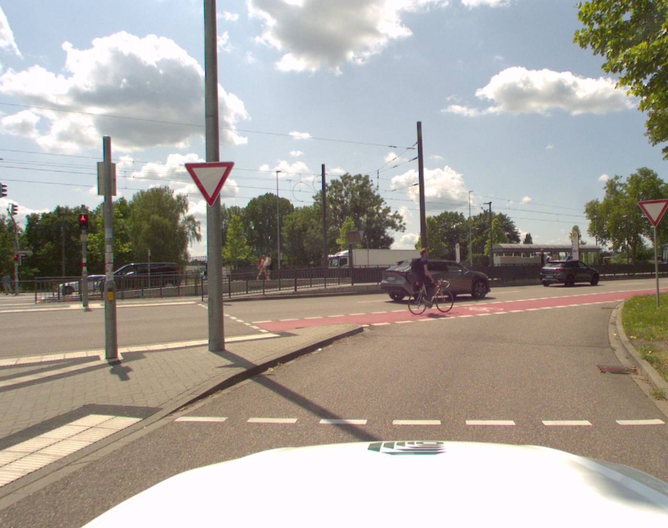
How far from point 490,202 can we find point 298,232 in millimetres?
52619

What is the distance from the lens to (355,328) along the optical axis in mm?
10331

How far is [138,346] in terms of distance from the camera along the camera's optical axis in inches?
371

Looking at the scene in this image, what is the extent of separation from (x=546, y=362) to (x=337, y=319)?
263 inches

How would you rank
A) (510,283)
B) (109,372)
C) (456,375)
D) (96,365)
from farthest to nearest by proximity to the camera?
(510,283) > (96,365) > (109,372) > (456,375)

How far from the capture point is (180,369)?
7619 millimetres

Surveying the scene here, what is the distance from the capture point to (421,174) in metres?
24.6

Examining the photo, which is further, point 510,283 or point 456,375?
point 510,283

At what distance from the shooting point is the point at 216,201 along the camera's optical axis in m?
8.17

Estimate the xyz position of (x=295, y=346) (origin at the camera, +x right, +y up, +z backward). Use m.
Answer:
(-0.61, -1.42, -8.34)

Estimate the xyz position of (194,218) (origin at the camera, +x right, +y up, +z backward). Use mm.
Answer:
(-20791, 6957, -75507)

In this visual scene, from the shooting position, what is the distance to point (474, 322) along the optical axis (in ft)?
37.2

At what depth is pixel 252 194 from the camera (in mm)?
8260

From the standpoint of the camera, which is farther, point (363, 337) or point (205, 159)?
point (363, 337)

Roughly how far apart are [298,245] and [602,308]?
66818 millimetres

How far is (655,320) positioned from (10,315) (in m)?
17.8

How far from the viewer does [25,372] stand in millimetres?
7418

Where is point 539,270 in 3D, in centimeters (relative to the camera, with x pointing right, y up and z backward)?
(1177, -35, -2510)

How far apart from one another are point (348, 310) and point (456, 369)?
8.64m

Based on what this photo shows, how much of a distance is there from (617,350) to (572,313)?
19.0ft

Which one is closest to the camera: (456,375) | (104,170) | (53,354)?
(456,375)

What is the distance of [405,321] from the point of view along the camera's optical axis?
12002 mm

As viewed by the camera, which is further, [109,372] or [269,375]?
[109,372]
